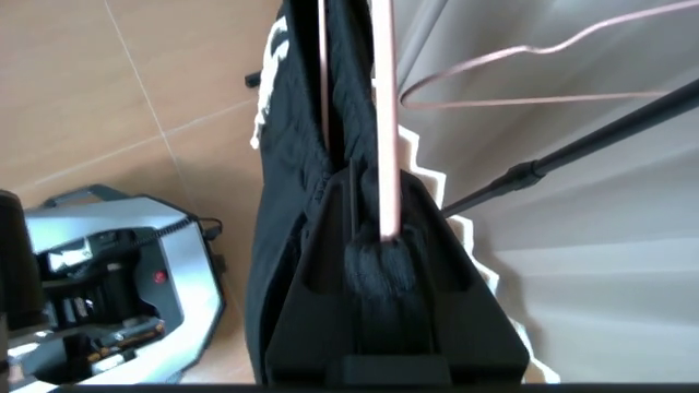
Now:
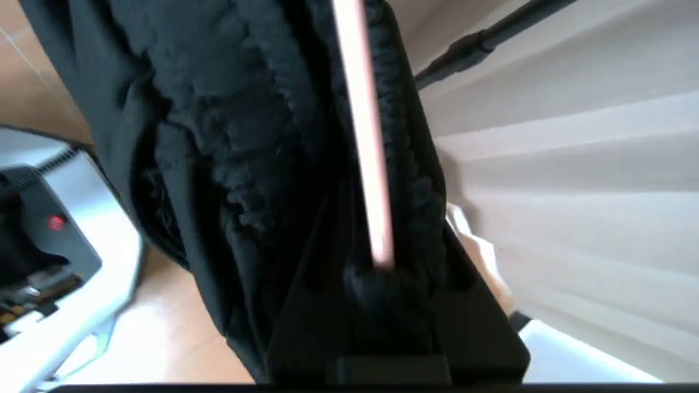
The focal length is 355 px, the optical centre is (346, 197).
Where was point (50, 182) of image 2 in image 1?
[164, 244]
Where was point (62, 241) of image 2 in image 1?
[159, 294]
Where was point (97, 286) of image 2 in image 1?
[173, 340]
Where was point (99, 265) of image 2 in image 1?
[181, 321]
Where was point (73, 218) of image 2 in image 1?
[172, 276]
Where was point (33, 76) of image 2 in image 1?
[171, 162]
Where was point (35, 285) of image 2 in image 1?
[124, 330]
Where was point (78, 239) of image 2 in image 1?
[171, 294]
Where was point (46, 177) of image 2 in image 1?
[163, 239]
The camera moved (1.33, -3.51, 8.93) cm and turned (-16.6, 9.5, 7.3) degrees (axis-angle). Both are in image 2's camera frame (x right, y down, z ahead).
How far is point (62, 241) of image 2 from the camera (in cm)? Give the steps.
In image 1: (159, 294)
Lens distortion: small
Without the rotation = (159, 294) rotated by (16.6, -9.5, -7.3) degrees = (96, 221)
Shift in x = 96 - 62 = 34 px
Pixels from centre = 96 - 346 = -250 px
Depth = (focal length * move right - pixels from centre * move ahead) / shift = (355 * 1.33 - (-250) * 8.93) / 34 = (472.15 - (-2232.5)) / 34 = 2704.65 / 34 = 79.5 cm
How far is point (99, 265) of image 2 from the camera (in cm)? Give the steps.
In image 1: (181, 321)
Lens distortion: small
Without the rotation = (181, 321) rotated by (16.6, -9.5, -7.3) degrees = (129, 243)
Shift in x = 129 - 99 = 30 px
Pixels from centre = 129 - 346 = -217 px
Depth = (focal length * move right - pixels from centre * move ahead) / shift = (355 * 1.33 - (-217) * 8.93) / 30 = (472.15 - (-1937.81)) / 30 = 2409.96 / 30 = 80.3 cm
